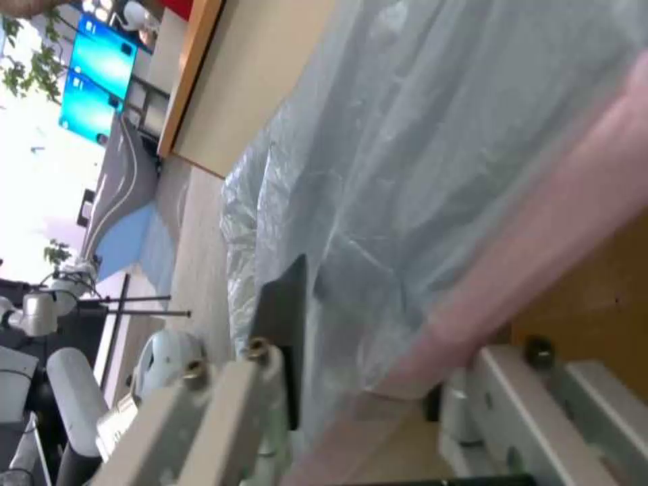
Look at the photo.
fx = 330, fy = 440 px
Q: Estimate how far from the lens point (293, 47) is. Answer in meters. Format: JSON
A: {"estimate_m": 0.4}
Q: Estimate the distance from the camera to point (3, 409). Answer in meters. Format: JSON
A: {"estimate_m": 1.2}
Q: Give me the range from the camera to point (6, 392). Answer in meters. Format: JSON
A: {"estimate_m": 1.2}
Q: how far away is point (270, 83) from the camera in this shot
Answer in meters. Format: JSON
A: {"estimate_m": 0.4}
